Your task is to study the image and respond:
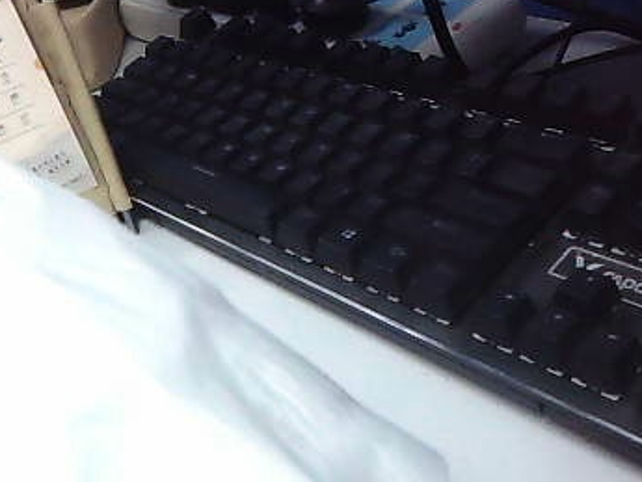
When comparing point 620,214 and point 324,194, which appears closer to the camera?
point 620,214

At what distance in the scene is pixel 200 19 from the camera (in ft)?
1.456

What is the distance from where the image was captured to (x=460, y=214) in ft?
1.002

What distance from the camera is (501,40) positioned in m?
0.364

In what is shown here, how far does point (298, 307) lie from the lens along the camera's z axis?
13.33 inches

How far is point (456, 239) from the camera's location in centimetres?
30.0

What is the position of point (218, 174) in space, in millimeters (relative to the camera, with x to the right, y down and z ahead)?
(-44, -29, 368)

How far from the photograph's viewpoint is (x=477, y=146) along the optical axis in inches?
12.77

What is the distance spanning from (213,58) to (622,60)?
18.3cm

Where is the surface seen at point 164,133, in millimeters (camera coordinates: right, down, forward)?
(-72, -50, 392)

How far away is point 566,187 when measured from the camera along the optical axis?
1.011ft

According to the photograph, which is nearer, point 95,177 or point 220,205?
point 220,205

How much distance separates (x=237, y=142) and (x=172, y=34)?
129 mm

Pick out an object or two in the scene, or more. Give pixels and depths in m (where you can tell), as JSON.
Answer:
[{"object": "tissue", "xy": [49, 417]}, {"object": "black keyboard", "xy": [456, 213], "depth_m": 0.307}]

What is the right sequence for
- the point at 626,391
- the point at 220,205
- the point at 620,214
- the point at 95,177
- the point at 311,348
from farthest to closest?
1. the point at 95,177
2. the point at 220,205
3. the point at 311,348
4. the point at 620,214
5. the point at 626,391

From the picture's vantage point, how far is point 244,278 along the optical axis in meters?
0.356

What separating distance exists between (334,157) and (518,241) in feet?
0.280

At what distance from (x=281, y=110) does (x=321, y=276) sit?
0.288 ft
